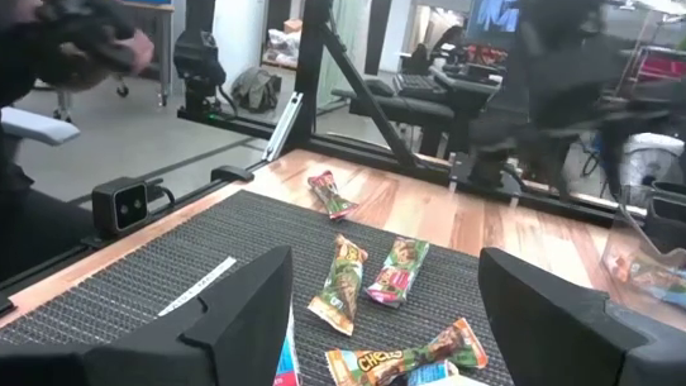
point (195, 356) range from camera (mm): 56
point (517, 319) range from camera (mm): 87
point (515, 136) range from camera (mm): 399
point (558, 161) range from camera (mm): 392
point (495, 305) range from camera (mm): 97
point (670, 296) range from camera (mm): 483
